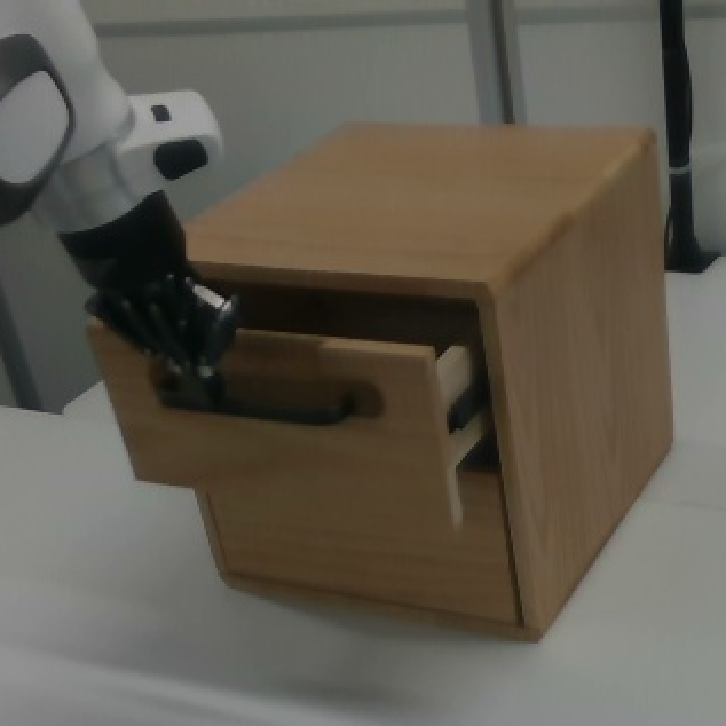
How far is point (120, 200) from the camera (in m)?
0.865
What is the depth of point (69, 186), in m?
0.847
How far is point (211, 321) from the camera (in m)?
0.938
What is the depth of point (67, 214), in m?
0.861
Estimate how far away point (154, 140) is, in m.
0.856
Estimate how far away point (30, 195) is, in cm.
78.1
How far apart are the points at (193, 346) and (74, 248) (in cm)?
12.2
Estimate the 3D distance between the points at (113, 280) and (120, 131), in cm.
10.1
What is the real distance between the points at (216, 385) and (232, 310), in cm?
9.1
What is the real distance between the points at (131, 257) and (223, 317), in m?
0.072
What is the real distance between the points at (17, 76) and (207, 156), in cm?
14.6
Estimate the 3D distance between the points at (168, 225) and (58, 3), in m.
0.159
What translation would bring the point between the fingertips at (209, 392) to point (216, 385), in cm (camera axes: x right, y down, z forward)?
0.8, -0.3, -1.4
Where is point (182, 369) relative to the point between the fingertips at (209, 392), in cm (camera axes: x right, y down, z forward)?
-1.4, -1.3, -2.9
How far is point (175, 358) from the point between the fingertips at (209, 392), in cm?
4.6
